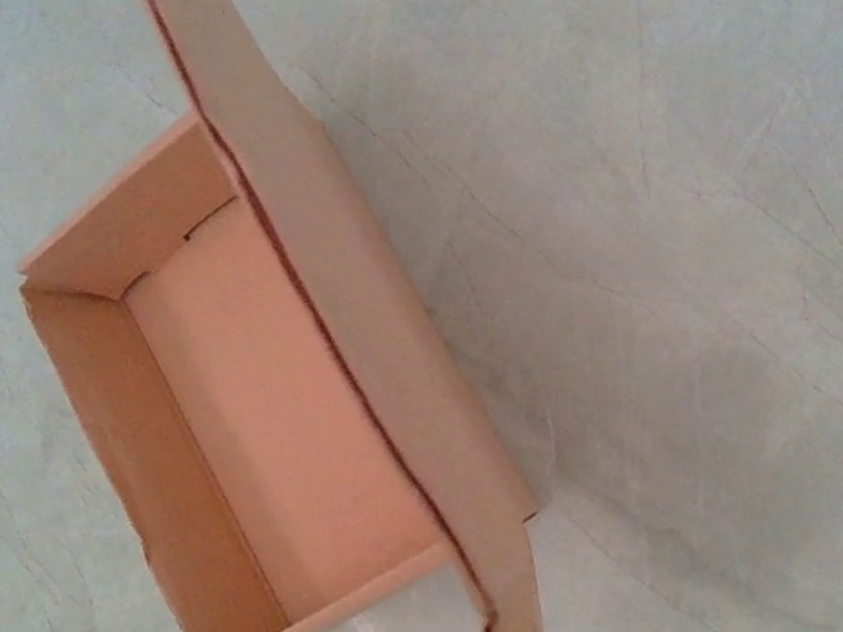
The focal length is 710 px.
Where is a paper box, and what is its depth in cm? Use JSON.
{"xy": [279, 515], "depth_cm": 24.9}
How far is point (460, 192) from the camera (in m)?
0.226
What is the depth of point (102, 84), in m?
0.265
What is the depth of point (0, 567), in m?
0.288
